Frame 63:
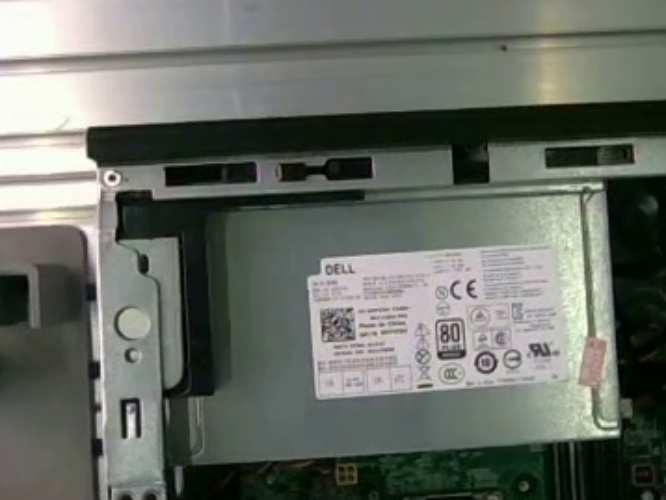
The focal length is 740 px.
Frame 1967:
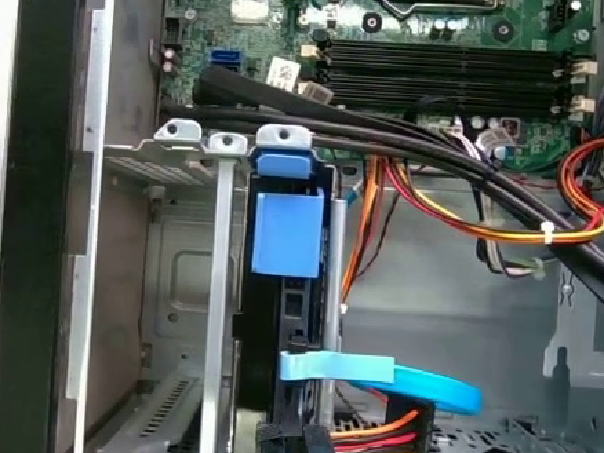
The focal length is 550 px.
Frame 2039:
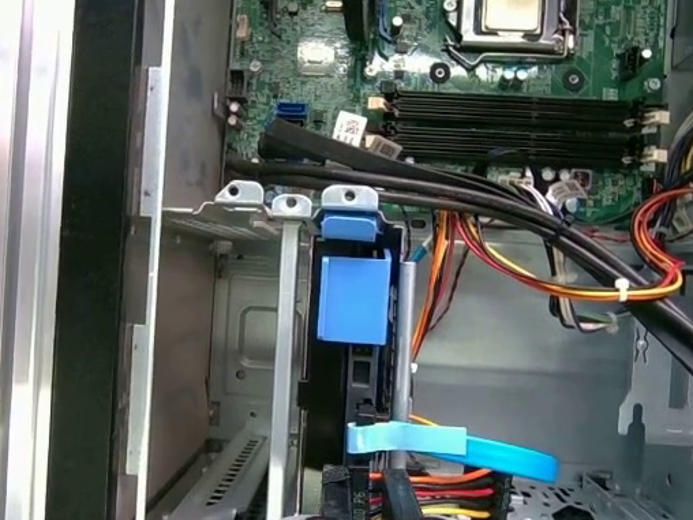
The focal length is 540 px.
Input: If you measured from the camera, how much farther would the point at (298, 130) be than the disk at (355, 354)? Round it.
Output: By about 8 centimeters.
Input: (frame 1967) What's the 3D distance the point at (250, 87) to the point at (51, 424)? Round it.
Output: My estimate is 16 centimeters.
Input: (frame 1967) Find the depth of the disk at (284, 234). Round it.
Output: About 17 centimeters from the camera.
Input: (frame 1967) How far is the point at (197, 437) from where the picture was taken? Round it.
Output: Its depth is about 23 centimeters.
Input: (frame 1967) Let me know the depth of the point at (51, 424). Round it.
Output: I'd estimate 15 centimeters.
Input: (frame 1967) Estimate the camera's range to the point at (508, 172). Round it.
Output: The camera is 32 centimeters from the point at (508, 172).
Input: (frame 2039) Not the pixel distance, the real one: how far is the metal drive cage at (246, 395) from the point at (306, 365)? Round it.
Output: Looks like 16 centimeters.
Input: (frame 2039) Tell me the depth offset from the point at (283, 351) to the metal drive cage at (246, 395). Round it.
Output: Close to 15 centimeters.
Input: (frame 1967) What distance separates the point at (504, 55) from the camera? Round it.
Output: Close to 31 centimeters.
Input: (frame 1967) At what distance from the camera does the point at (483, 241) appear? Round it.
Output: Approximately 27 centimeters.
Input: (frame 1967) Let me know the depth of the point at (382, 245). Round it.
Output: Somewhere near 33 centimeters.
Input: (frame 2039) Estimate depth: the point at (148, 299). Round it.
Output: I'd estimate 16 centimeters.
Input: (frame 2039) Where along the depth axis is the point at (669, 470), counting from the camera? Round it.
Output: Maybe 28 centimeters.
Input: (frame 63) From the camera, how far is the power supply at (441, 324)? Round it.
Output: Roughly 23 centimeters from the viewpoint.
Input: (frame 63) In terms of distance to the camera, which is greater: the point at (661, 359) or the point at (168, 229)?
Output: The point at (661, 359) is deeper.
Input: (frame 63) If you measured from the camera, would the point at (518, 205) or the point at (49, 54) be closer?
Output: The point at (518, 205) is closer to the camera.
